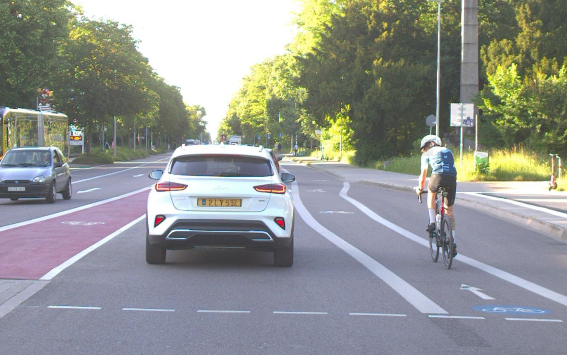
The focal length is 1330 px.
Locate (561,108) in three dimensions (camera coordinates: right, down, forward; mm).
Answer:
(16512, -4080, 79494)

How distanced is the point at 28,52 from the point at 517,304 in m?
66.6

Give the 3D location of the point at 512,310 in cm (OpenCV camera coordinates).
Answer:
(218, 125, 1274)

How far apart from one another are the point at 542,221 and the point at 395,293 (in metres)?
13.6

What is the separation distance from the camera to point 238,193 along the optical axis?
15.1 m

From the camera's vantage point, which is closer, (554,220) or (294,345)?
(294,345)

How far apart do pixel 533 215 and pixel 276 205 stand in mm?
13730

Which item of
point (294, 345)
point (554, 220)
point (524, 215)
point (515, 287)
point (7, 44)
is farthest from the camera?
point (7, 44)

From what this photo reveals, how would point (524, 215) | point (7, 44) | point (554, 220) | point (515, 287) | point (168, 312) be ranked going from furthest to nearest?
point (7, 44)
point (524, 215)
point (554, 220)
point (515, 287)
point (168, 312)

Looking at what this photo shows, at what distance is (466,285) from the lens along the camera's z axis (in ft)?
49.1

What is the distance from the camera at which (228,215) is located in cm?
1508

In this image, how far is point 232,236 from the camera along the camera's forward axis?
15027 mm

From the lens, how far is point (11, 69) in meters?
79.3

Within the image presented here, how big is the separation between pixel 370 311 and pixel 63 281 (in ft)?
12.4

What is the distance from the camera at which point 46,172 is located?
33247mm

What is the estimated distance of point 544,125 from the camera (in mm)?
79862

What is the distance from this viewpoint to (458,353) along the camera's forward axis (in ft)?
32.9

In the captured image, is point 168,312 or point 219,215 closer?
point 168,312

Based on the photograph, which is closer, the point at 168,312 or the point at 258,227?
the point at 168,312

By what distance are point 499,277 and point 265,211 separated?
300cm

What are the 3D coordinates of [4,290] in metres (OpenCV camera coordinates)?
(-2.80, 1.13, 13.30)

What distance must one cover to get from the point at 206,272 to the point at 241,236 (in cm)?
76

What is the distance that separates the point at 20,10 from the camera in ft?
248
